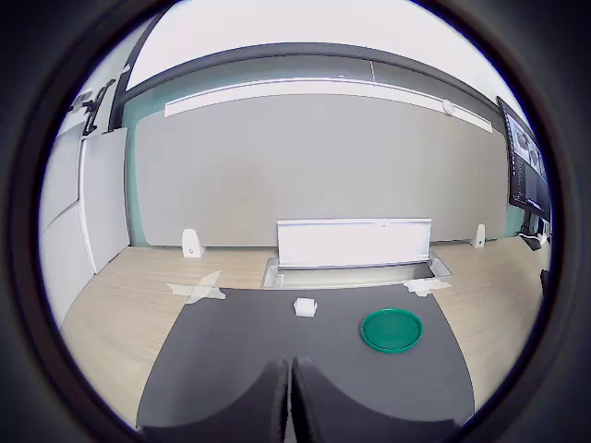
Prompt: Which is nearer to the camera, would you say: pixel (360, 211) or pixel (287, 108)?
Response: Pixel (287, 108).

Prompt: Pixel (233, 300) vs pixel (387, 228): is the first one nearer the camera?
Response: Yes.

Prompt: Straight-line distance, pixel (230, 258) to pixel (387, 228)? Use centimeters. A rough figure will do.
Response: 31 cm.

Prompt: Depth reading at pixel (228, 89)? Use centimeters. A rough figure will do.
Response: 40 cm.

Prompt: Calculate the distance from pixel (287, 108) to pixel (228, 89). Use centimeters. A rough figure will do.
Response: 12 cm.

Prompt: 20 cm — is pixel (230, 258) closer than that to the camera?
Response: No.

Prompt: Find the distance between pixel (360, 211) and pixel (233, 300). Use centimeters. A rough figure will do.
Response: 28 cm.

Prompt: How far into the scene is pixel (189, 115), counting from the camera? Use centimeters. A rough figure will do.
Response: 42 cm.

